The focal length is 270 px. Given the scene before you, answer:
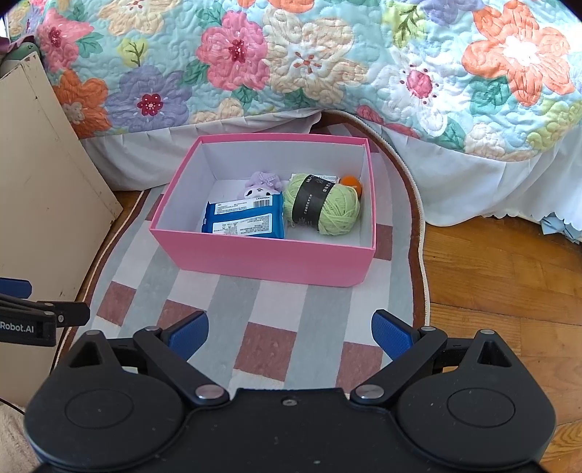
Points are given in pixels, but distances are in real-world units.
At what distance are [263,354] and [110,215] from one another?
1.351 ft

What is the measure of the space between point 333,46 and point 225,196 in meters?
0.320

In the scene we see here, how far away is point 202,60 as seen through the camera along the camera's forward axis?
14.73 inches

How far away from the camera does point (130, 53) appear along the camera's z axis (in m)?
0.302

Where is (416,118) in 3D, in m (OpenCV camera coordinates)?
(0.178, -0.187, 0.315)

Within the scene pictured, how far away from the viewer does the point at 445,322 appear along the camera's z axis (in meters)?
0.347

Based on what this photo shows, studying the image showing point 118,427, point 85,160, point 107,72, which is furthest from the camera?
point 85,160

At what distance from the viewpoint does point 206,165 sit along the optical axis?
46.6 centimetres

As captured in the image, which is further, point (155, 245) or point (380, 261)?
point (155, 245)

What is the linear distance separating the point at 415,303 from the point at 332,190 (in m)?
0.206

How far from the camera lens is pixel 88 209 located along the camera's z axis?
0.401 meters

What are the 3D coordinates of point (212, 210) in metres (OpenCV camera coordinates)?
(-0.118, -0.064, 0.404)

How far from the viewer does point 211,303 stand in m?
0.380

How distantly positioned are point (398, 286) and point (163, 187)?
48.8 cm

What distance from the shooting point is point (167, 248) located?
0.357 metres

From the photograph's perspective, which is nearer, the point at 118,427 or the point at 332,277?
the point at 118,427

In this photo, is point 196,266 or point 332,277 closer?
point 332,277

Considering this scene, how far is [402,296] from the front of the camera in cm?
37.0

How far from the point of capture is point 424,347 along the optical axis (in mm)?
70

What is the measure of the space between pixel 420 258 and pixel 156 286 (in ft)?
1.402

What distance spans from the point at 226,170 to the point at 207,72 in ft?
0.641

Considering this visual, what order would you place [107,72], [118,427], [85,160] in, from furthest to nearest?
[85,160], [107,72], [118,427]

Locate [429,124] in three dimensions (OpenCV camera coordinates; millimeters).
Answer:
(197, -180, 313)
